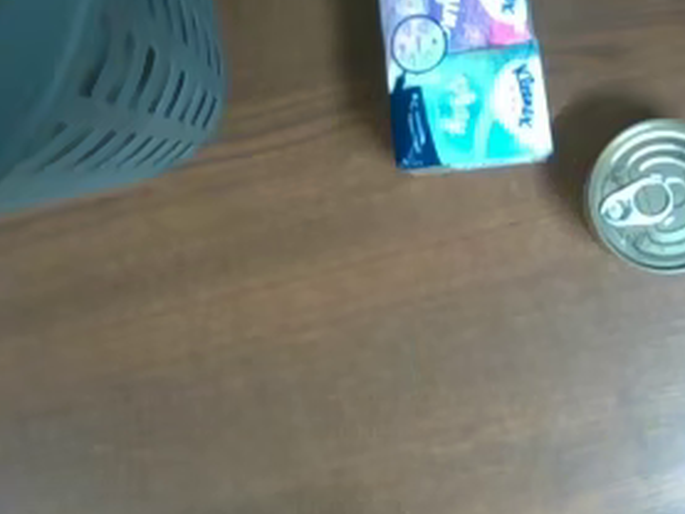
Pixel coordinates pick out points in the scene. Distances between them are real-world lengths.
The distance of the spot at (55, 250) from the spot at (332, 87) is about 18.0 centimetres.
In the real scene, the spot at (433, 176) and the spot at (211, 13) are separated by 14.6 centimetres, point to point.
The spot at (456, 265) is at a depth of 43.0 centimetres.
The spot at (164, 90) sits 29.4 centimetres from the camera.
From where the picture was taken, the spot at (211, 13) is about 42.3 centimetres away.
